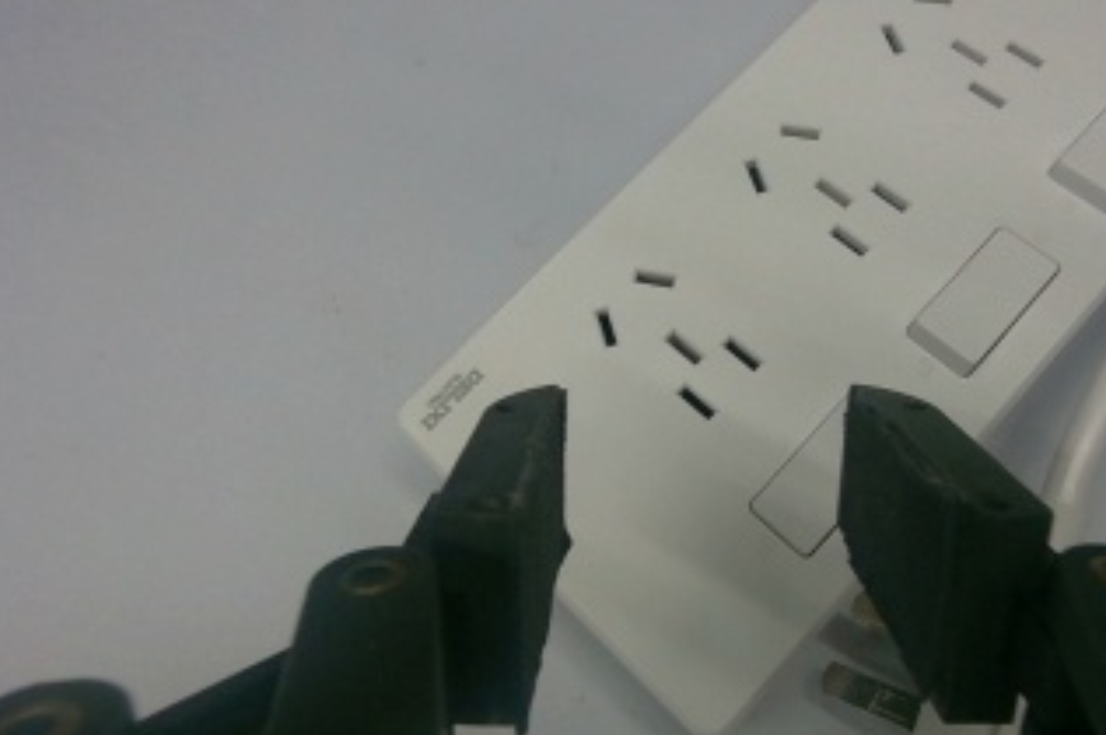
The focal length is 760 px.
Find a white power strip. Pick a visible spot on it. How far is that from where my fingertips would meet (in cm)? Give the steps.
Where the fingertips would meet: pixel (699, 446), depth ~ 11.2 cm
White power strip: pixel (876, 246), depth ~ 14.5 cm
Ahead = object depth - fingertip depth = 14.5 - 11.2 = 3.3 cm
Right of the fingertips ~ 3.7 cm
Down from the fingertips ~ -3.6 cm
Total distance = sqrt(ahead**2 + right**2 + down**2) = sqrt(3.3**2 + 3.7**2 + (-3.6)**2) = 6.1 cm
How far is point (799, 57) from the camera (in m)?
0.160
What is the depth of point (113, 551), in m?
0.174
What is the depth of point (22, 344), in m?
0.195
